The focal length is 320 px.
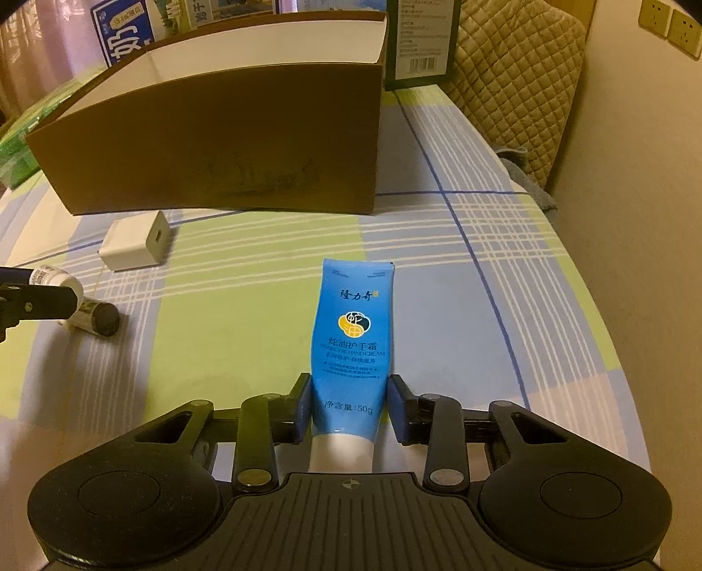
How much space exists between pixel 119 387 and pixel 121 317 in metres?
0.054

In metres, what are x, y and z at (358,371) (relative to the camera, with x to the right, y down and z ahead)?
(0.003, 0.030, 0.145)

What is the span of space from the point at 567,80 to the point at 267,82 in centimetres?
70.2

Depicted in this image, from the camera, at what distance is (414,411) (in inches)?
3.87

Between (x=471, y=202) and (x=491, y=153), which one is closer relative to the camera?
(x=471, y=202)

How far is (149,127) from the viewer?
0.177 meters

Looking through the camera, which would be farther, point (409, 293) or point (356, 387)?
point (409, 293)

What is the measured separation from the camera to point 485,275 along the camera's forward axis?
0.212 m

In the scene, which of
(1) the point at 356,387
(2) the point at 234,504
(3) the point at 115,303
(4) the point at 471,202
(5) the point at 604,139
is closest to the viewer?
(2) the point at 234,504

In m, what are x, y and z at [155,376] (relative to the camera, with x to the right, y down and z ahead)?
(-0.120, 0.045, 0.174)

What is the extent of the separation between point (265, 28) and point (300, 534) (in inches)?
18.09

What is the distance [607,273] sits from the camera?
0.608m

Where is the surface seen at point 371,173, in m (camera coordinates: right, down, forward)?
(0.014, -0.087, 0.209)

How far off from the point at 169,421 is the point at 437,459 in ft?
0.230

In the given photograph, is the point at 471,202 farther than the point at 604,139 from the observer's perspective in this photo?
No

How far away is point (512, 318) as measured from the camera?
0.193 metres

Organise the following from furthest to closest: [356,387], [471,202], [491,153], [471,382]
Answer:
1. [491,153]
2. [471,202]
3. [471,382]
4. [356,387]

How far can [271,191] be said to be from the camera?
0.755 feet

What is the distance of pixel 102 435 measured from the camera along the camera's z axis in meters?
0.151

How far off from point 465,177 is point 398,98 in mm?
178

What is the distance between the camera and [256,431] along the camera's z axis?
3.00 inches

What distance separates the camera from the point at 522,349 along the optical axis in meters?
0.181

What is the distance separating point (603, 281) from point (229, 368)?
0.827 metres
